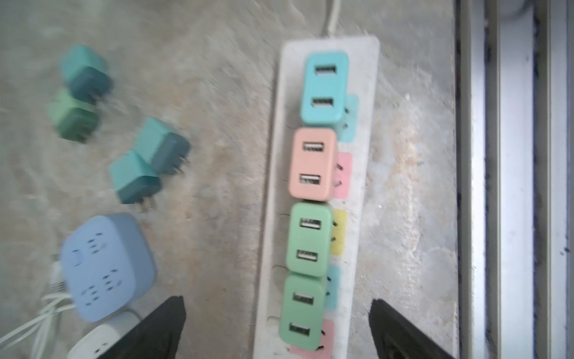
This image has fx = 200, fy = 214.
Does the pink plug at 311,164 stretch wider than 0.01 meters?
Yep
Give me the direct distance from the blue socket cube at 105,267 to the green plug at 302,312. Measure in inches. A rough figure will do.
Roughly 9 inches
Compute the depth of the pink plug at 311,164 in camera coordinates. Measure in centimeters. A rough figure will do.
Roughly 12 centimeters
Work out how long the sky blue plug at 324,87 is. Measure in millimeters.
Roughly 42 millimeters
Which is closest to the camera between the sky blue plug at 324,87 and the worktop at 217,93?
The sky blue plug
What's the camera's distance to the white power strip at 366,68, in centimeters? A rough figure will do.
Roughly 16 centimeters
